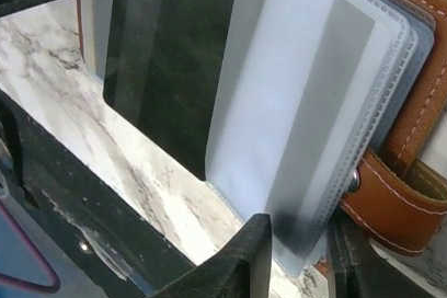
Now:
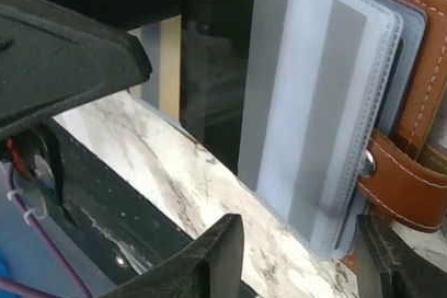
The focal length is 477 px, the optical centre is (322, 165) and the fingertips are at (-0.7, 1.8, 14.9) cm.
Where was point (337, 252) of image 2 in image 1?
[310, 258]
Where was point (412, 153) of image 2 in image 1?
[400, 170]
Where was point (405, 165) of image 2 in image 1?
[393, 186]
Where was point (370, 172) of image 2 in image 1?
[354, 188]
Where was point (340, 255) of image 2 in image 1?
[312, 261]
